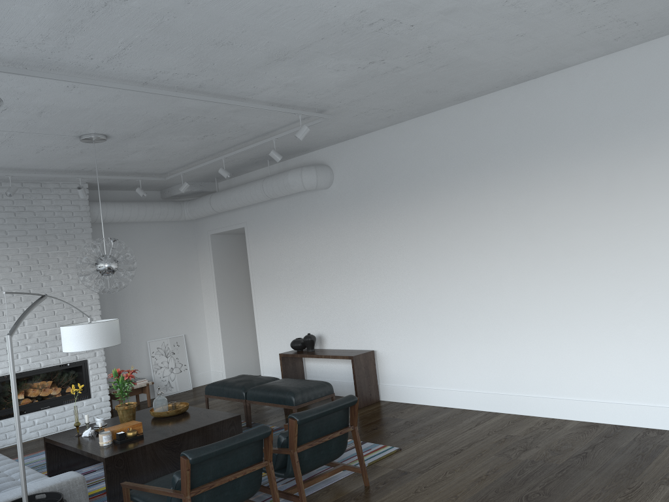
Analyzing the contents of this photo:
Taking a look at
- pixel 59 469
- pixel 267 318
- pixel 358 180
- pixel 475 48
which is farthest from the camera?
pixel 267 318

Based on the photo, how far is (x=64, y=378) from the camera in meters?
7.47

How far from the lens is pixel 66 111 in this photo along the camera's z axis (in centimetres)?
483

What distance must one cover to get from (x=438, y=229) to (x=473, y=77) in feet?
5.73

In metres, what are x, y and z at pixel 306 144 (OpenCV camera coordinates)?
(-0.34, -1.32, 7.15)

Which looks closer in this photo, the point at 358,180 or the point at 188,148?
the point at 188,148

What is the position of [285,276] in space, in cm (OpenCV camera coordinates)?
(-69, 36, 818)

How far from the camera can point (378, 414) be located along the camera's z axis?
21.0 ft

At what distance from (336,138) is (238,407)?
369 centimetres

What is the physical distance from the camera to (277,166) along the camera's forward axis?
8.16 meters

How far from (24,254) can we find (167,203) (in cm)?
225

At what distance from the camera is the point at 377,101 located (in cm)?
563

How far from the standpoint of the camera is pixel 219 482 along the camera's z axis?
3.57 metres

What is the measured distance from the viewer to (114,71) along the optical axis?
408 centimetres

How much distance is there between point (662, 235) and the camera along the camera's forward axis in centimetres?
479

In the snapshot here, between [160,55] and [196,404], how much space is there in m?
5.49

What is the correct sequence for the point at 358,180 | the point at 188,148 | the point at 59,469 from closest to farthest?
1. the point at 59,469
2. the point at 188,148
3. the point at 358,180

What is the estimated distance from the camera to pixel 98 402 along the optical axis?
7741 millimetres

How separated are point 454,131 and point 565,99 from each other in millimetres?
1191

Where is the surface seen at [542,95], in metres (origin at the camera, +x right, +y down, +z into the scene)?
(1.95, -1.46, 5.43)

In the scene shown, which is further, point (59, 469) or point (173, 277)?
point (173, 277)

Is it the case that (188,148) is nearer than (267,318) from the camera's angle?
Yes

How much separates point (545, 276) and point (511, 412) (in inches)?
56.8
